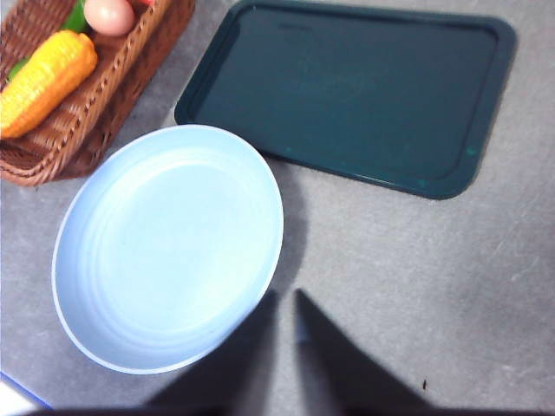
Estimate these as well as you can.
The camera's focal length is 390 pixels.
Input: Which object, the plate at pixel column 168, row 243 or the point at column 346, row 272, has more distance to the camera?
Output: the plate at pixel column 168, row 243
Input: Let me know how far beyond the point at column 218, row 355 the flat black tray at pixel column 348, row 86 sits along the viewing direction. Use m.
Output: 0.254 m
Input: Taking depth into account, what's the distance between the plate at pixel column 168, row 243 and the point at column 21, row 371, in m?
Output: 0.161 m
Input: What's the depth to the point at column 269, row 362, in m?
Output: 0.102 m
